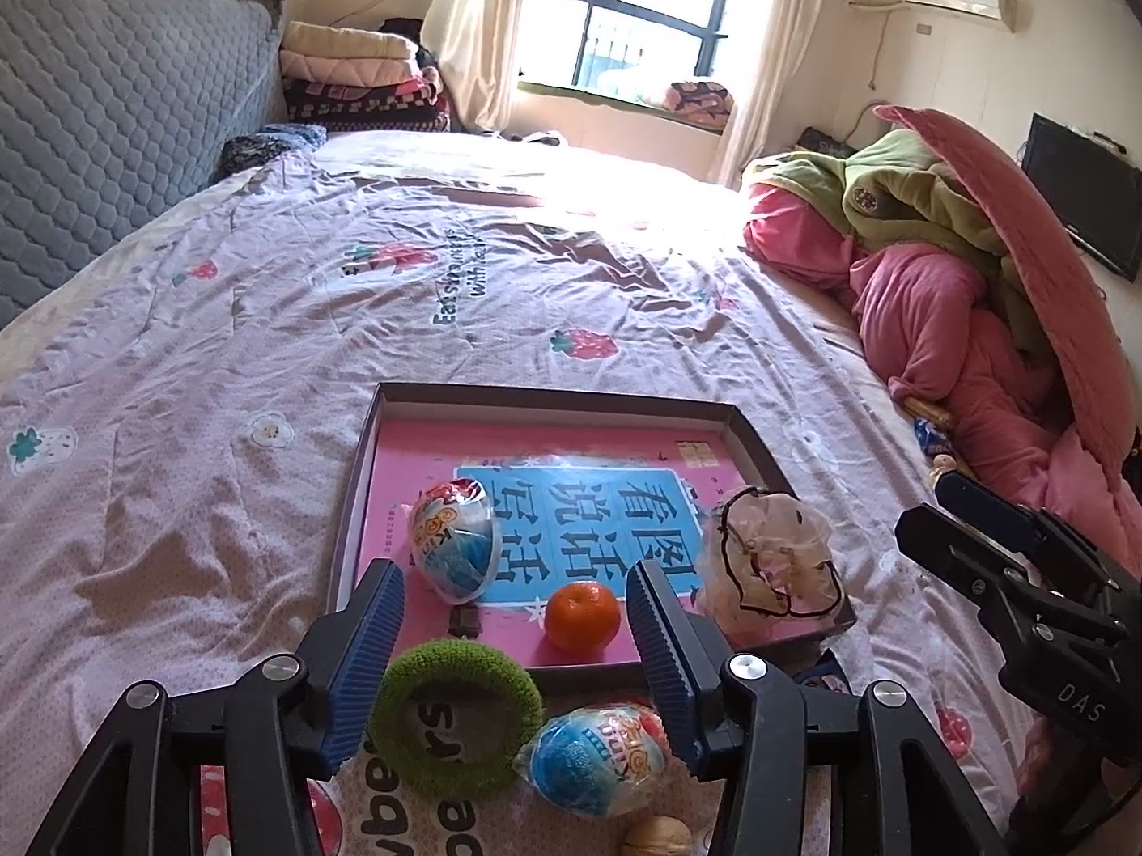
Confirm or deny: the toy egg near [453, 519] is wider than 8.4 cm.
No.
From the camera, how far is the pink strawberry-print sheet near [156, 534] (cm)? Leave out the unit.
24.6
